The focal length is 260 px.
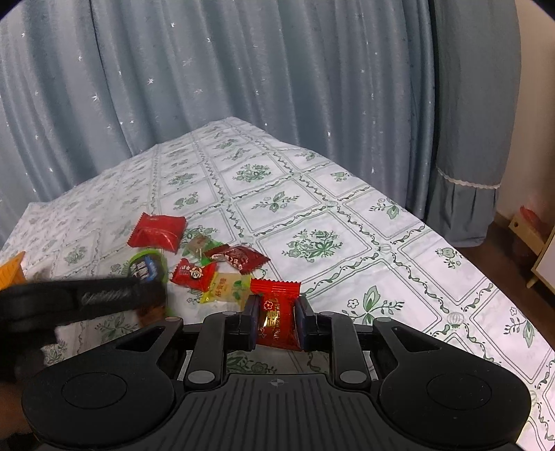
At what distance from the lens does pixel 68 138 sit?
1.965 ft

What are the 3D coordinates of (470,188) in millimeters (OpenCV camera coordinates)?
(877, -236, 920)

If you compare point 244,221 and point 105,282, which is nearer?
point 105,282

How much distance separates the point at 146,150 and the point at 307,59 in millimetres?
591

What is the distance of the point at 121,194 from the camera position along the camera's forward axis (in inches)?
17.22

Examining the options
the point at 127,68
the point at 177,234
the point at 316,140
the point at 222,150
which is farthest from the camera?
the point at 316,140

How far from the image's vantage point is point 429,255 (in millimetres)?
196

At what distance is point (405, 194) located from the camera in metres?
1.25

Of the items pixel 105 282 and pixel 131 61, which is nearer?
pixel 105 282

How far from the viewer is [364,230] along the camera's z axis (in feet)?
0.78

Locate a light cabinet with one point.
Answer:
(545,253)

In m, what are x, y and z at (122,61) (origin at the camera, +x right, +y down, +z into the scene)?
(-0.448, -0.518, 0.514)

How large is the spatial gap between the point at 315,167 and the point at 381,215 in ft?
0.46

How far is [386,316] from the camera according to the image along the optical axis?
166 millimetres

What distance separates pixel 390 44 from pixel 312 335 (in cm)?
118.0

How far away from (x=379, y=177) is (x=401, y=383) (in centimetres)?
128.8

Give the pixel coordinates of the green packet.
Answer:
(147, 265)

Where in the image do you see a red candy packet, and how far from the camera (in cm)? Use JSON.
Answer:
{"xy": [276, 312], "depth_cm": 13.4}

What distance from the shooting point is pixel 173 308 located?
0.695 feet

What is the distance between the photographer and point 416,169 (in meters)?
1.15
